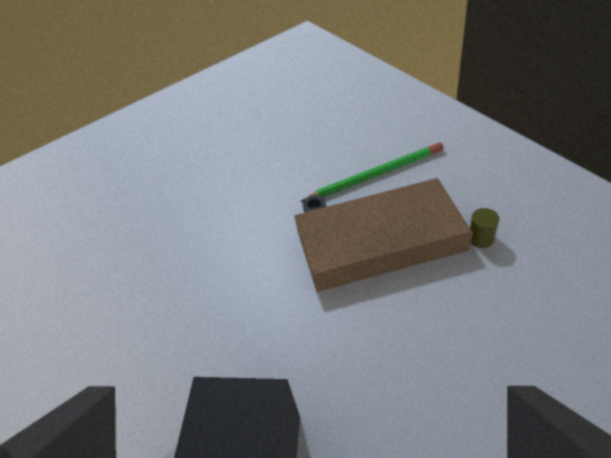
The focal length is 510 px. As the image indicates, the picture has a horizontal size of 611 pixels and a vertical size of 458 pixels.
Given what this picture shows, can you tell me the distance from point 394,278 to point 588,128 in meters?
0.585

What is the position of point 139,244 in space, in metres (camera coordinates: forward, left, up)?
(0.443, 0.143, -0.014)

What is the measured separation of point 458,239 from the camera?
14.97 inches

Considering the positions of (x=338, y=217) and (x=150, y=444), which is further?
(x=338, y=217)

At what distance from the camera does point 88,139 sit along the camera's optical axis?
55.6 centimetres

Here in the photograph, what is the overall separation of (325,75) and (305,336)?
0.333m

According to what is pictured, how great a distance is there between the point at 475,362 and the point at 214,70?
45.7 centimetres

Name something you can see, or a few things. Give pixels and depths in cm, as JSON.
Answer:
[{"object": "cap", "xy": [484, 227], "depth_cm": 37.7}, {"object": "pencil", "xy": [378, 171], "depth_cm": 45.7}, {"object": "nut", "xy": [313, 202], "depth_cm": 44.3}, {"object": "box", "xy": [381, 234], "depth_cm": 38.7}]

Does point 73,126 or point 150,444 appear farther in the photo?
point 73,126

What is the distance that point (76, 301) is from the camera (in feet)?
1.347

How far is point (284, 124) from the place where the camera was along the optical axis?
1.742ft

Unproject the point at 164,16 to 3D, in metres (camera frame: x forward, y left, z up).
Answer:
(2.381, 0.654, 0.987)

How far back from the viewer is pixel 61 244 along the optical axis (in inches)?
17.91

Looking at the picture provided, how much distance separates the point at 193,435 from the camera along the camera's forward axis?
0.889 feet

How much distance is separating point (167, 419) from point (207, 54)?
1.972m

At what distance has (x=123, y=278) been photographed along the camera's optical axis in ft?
1.379

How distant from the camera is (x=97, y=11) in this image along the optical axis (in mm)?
2509

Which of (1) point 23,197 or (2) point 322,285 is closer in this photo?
(2) point 322,285
